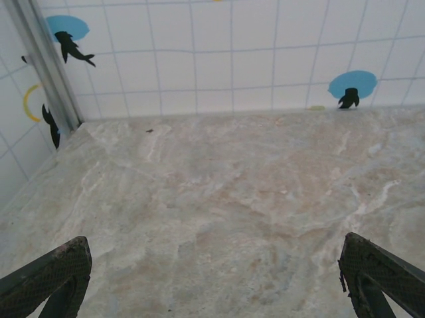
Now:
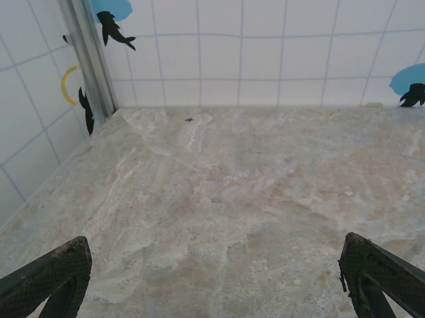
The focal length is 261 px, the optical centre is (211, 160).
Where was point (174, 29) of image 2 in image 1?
[131, 46]
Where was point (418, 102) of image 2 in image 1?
[353, 104]
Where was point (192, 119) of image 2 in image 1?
[152, 130]
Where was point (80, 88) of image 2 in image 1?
[43, 105]
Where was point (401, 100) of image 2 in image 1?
[339, 103]
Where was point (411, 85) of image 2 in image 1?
[346, 90]
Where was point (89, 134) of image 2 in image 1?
[56, 148]
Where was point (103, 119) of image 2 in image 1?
[69, 132]
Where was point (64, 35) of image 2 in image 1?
[22, 56]
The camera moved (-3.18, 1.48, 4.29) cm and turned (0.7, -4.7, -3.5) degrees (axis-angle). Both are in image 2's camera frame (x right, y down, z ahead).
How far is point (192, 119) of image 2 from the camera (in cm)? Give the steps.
Match in image 1: (152, 130)
Lens distortion: small
Corrected for the turn = (152, 130) rotated by (-0.7, 4.7, 3.5) degrees = (176, 131)
Disparity in x = 176 − 192 = -16 px
Pixels from centre = 176 − 211 = -35 px
Depth = (focal length × move right − pixels from centre × move ahead) ÷ disparity = (261 × (-3.18) − (-35) × 4.29) ÷ (-16) = (-829.98 − (-150.15)) ÷ (-16) = -679.83 ÷ (-16) = 42.5 cm
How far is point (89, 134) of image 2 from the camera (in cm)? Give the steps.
Match in image 1: (56, 148)
Lens distortion: small
Corrected for the turn = (56, 148) rotated by (-0.7, 4.7, 3.5) degrees = (85, 143)
Disparity in y = 143 − 134 = 9 px, too small to triangulate
Depth ≈ 50.3 cm
